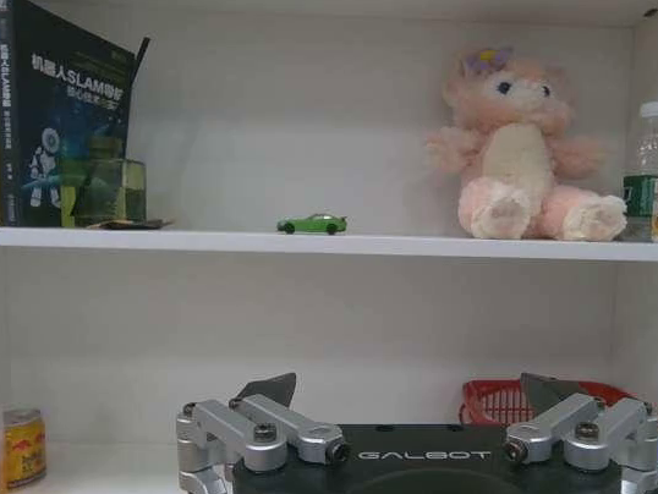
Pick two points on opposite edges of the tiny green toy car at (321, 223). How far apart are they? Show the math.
Real size ≈ 8.0 cm
Edge pixels: (278, 223), (346, 223)
Size in the image = 346 - 278 = 68 px
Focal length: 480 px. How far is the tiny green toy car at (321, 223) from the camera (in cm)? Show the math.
Distance = focal length × real size / size in the image = 480 × 8.0 / 68 = 56.5 cm
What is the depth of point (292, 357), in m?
0.763
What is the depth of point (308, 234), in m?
0.560
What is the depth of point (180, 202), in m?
0.736
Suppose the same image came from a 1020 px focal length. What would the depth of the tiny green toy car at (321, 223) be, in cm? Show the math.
Distance = focal length × real size / size in the image = 1020 × 8.0 / 68 = 120.0 cm
